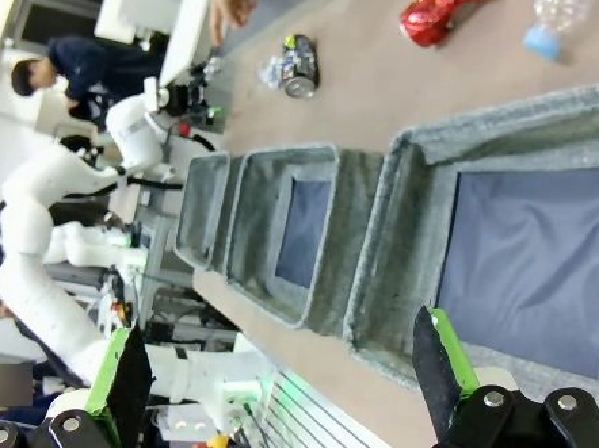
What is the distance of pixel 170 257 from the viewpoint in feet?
8.086

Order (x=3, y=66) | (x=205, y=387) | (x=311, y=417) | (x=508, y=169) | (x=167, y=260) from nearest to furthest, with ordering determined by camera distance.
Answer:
(x=508, y=169) → (x=311, y=417) → (x=205, y=387) → (x=167, y=260) → (x=3, y=66)

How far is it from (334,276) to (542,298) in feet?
0.814

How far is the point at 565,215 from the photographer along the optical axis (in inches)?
13.85

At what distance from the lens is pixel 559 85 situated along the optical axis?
0.380 m

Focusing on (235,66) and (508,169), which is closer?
(508,169)

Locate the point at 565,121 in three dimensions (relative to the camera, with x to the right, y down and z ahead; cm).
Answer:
(19.0, -7.0, 31.0)

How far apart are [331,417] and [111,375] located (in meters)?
0.779

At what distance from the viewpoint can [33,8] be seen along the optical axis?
4.704m

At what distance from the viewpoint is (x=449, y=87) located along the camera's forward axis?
510 millimetres

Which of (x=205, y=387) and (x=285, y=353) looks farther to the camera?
(x=205, y=387)

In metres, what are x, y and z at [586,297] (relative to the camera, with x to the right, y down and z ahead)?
(0.213, 0.056, 0.322)

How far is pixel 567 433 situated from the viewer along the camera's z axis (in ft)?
0.296

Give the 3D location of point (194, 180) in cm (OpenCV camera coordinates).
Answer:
(-23.8, -9.8, 110.0)

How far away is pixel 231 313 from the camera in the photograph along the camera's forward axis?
936mm

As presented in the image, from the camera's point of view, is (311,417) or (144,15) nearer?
(311,417)

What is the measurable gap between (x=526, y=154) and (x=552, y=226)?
2.68 inches

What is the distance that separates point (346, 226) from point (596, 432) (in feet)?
1.525

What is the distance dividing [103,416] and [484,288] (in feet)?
1.221

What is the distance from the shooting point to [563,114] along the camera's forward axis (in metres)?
0.299

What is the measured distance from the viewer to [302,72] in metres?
0.788

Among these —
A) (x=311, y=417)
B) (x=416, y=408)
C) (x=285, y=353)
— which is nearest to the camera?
(x=416, y=408)

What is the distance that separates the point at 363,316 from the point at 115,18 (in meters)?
4.046
